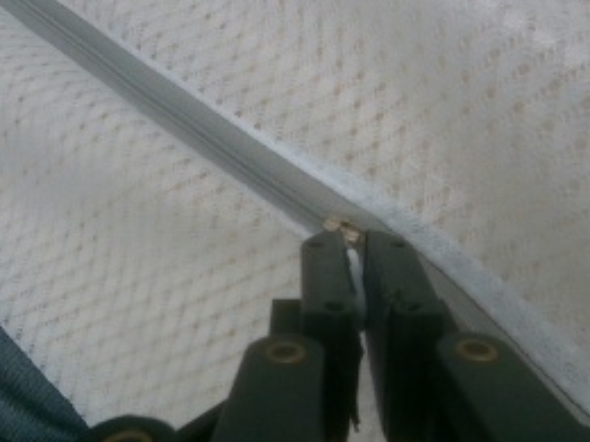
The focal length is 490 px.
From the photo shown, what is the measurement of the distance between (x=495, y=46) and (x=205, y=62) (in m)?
0.098

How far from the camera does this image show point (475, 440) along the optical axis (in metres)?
0.058

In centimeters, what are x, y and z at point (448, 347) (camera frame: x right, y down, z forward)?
(2.3, 1.9, 7.1)

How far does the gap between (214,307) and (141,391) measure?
3.7 centimetres

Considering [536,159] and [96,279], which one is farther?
[96,279]

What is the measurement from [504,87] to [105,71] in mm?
142

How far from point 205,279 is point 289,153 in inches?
1.97

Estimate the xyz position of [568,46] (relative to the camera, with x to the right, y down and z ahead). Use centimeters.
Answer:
(6.7, -4.3, 12.0)

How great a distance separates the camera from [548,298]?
12.4 cm

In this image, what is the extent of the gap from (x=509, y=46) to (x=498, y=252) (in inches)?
2.10

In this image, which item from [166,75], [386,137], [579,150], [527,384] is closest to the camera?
[527,384]

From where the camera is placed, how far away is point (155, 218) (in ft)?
0.555

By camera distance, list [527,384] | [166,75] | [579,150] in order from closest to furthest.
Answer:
[527,384]
[579,150]
[166,75]

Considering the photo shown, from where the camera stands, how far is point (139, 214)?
171 mm

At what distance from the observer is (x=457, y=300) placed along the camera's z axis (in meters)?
0.131

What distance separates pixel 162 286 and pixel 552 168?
0.404 ft

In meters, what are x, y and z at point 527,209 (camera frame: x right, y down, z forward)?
(0.059, -0.003, 0.124)

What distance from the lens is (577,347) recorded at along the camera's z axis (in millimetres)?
118

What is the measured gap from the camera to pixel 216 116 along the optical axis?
171 millimetres

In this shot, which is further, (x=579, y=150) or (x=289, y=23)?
(x=289, y=23)

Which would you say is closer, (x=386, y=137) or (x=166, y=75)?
(x=386, y=137)

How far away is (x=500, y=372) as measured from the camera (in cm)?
6.5

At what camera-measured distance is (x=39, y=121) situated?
0.600ft
